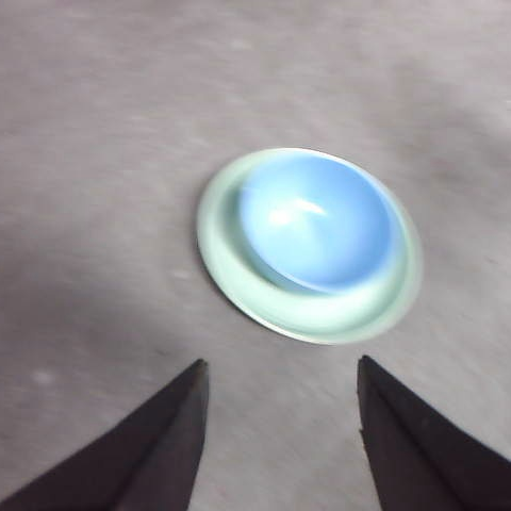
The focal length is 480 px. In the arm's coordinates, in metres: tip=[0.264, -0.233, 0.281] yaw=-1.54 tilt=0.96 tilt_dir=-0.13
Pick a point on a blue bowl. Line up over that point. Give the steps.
Blue bowl: at (320, 224)
Going straight down, the gripper lands at: (205, 504)
Gap right in the picture ≈ 0.088 m
Gap up in the picture ≈ 0.241 m
Picture right, in the arm's axes = (cos(yaw), sin(yaw)) = (cos(-1.54), sin(-1.54)) = (0.031, -1.000)
Picture up, in the arm's axes = (-sin(yaw), cos(yaw)) = (1.000, 0.031)
Move = gap right · picture right + gap up · picture up = 0.088 · (0.031, -1.000) + 0.241 · (1.000, 0.031) = (0.244, -0.081) m
Target = tip + move = (0.264, -0.233) + (0.244, -0.081) = (0.508, -0.314) m
Length of the move = √(0.244² + (-0.081)²) = 0.257 m
Lined up before the move (within 0.02 m)? 0.257 ≥ 0.02, so no
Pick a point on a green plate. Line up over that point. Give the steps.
Green plate: at (317, 318)
Going straight down, the gripper lands at: (205, 504)
Gap right in the picture ≈ 0.083 m
Gap up in the picture ≈ 0.143 m
Picture right, in the arm's axes = (cos(yaw), sin(yaw)) = (cos(-1.54), sin(-1.54)) = (0.031, -1.000)
Picture up, in the arm's axes = (-sin(yaw), cos(yaw)) = (1.000, 0.031)
Move = gap right · picture right + gap up · picture up = 0.083 · (0.031, -1.000) + 0.143 · (1.000, 0.031) = (0.146, -0.079) m
Target = tip + move = (0.264, -0.233) + (0.146, -0.079) = (0.410, -0.312) m
Length of the move = √(0.146² + (-0.079)²) = 0.166 m
Lined up before the move (within 0.02 m)? 0.166 ≥ 0.02, so no
